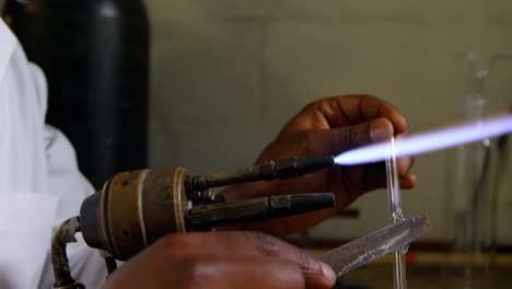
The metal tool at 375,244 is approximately 19 millimeters in width.
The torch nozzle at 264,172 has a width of 12 millimeters.
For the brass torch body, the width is 52 millimeters.
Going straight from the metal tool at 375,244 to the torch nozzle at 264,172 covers 104 millimeters.
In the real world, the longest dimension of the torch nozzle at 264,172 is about 104 millimeters.
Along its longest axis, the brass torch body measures 81 millimeters.
